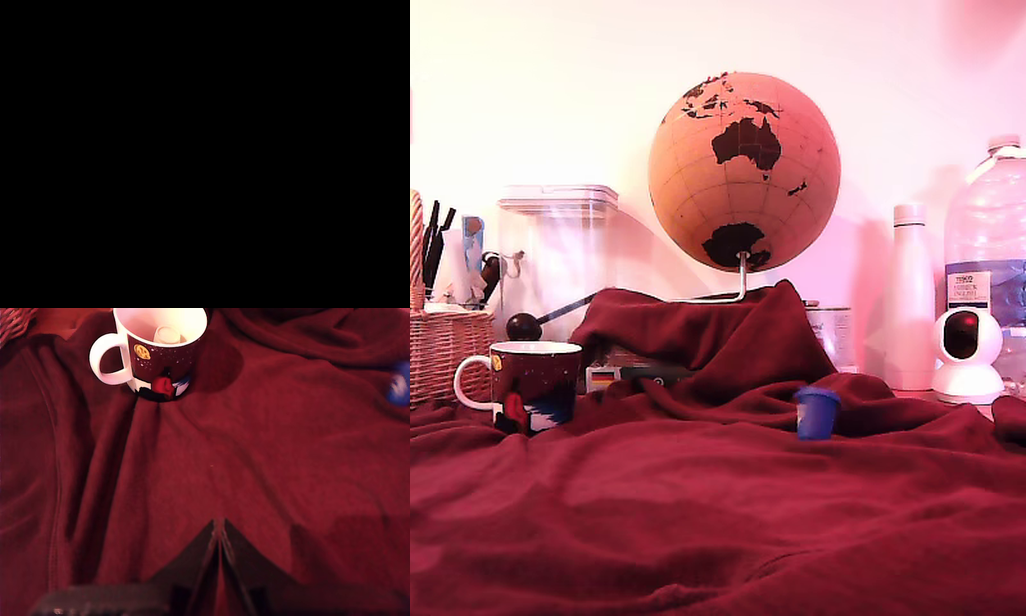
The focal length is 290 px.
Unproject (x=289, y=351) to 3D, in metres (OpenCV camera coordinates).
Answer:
(0.104, -0.144, 0.369)

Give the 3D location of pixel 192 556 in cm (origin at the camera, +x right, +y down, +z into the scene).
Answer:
(-0.5, 3.0, 9.3)

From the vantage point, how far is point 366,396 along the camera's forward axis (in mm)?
342

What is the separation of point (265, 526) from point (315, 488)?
0.066 meters

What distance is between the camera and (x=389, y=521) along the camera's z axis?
271 mm

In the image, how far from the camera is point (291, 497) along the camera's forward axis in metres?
0.271

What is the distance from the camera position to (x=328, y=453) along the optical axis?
0.989 ft

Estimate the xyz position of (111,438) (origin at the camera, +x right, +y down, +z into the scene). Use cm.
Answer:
(-8.7, -2.4, 26.6)

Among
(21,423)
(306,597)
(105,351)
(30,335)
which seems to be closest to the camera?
(306,597)

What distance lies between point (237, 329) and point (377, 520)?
0.896 ft

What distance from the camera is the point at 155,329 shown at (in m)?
0.301

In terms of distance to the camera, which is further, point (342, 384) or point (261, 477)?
point (342, 384)

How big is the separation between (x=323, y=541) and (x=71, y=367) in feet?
1.010

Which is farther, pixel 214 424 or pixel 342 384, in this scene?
pixel 342 384

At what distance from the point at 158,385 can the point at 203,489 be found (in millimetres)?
112

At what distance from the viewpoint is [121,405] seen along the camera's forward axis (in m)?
0.287

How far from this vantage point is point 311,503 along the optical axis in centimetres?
27.2

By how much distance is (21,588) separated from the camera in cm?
21.0

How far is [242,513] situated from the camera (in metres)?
0.260

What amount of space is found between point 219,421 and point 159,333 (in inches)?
4.13

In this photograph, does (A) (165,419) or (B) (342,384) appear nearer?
(A) (165,419)

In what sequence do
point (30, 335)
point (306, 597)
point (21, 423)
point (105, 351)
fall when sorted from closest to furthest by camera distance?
1. point (306, 597)
2. point (105, 351)
3. point (21, 423)
4. point (30, 335)

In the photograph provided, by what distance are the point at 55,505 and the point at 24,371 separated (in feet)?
0.515
